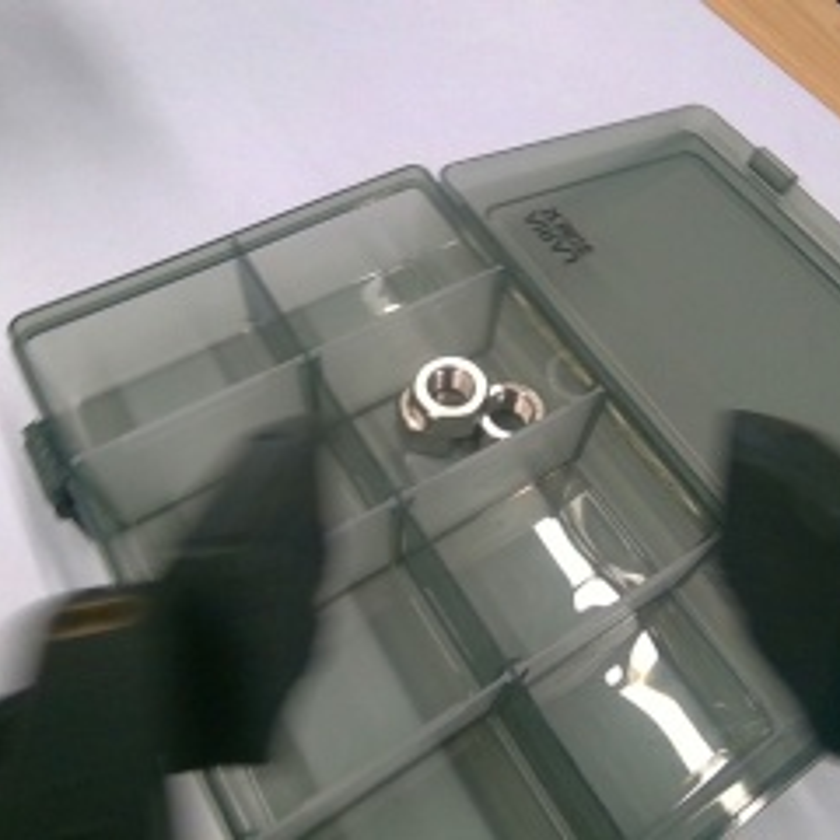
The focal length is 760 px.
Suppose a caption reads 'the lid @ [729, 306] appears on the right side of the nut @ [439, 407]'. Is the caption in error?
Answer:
no
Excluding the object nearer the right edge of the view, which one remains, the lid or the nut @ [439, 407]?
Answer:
the nut
